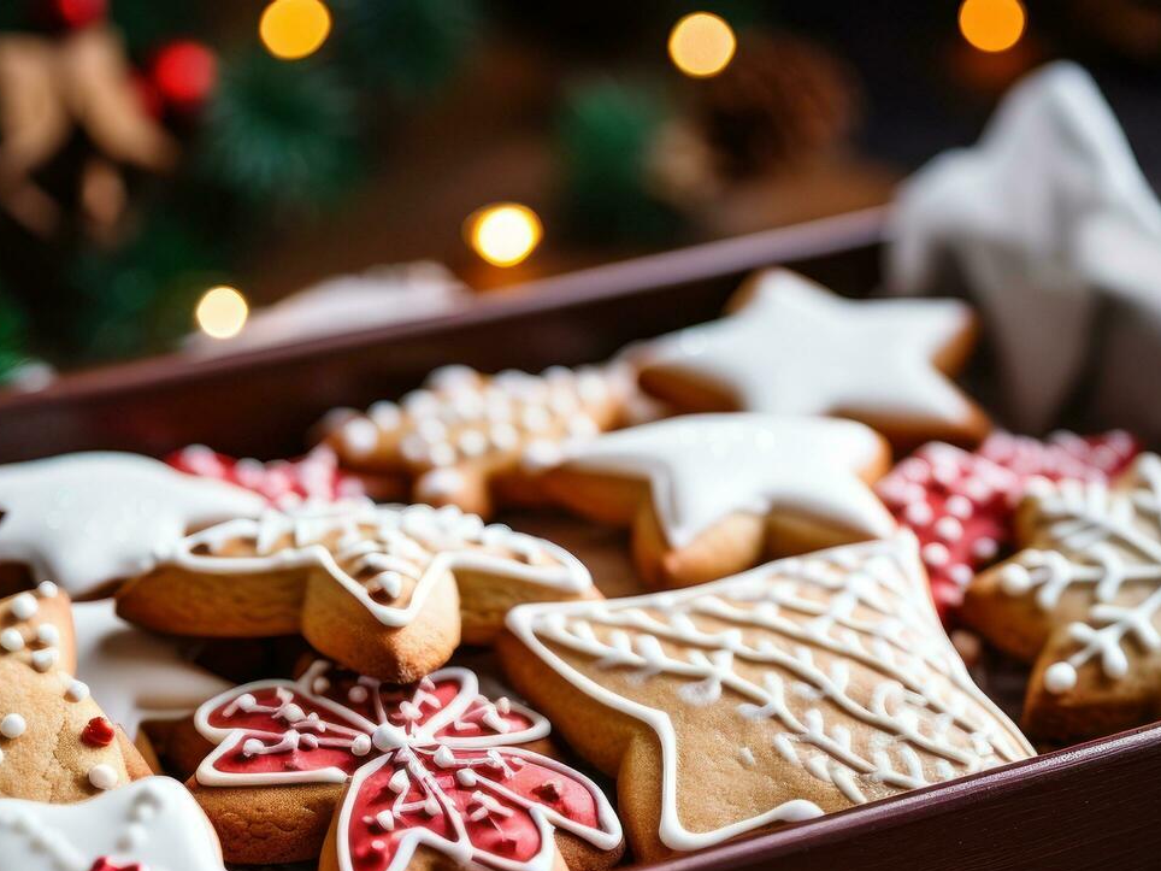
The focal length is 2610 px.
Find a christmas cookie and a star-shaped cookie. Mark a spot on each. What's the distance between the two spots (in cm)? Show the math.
Christmas cookie: at (760, 694), depth ≈ 40.5 cm
Star-shaped cookie: at (355, 581), depth ≈ 41.2 cm
Gap in the image plane ≈ 6.6 cm
Depth gap = 41.2 - 40.5 = 0.7 cm
Straight-line distance = sqrt(gap in the image plane^2 + depth gap^2) = sqrt(6.6^2 + 0.7^2) = 6.6 cm
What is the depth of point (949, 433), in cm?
49.1
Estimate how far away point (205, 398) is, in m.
0.493
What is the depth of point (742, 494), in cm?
45.1
